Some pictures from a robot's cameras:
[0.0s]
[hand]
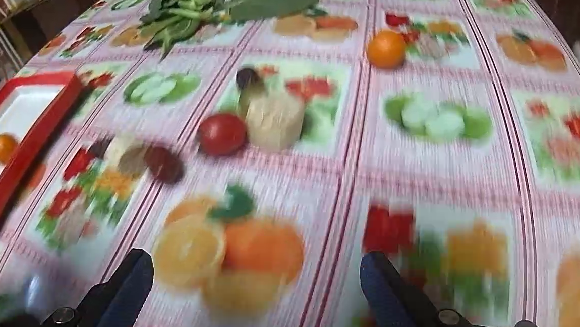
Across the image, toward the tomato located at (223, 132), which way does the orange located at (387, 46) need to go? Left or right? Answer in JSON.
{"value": "left"}

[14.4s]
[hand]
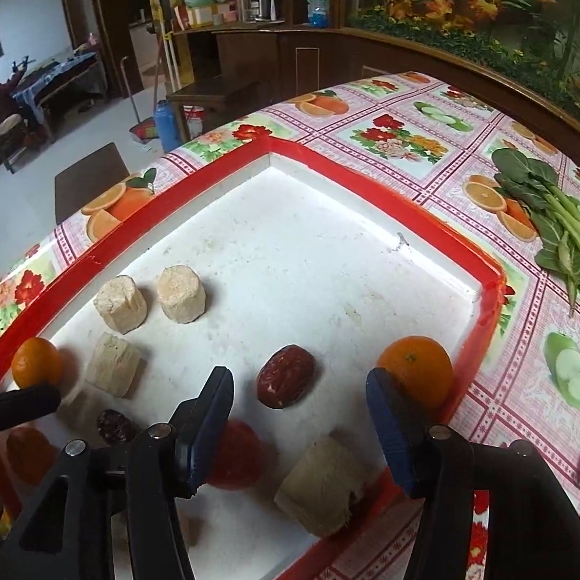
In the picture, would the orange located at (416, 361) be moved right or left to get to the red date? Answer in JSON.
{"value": "left"}

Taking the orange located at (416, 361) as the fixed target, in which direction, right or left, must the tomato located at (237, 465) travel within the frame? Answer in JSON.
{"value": "right"}

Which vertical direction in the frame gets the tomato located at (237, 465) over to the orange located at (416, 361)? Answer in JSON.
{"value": "up"}

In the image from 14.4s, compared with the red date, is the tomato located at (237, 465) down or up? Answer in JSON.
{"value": "down"}

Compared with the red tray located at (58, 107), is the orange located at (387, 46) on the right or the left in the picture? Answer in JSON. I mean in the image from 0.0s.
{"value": "right"}

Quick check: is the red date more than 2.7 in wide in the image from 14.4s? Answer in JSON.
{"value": false}

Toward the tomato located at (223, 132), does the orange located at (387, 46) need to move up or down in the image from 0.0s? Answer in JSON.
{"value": "down"}

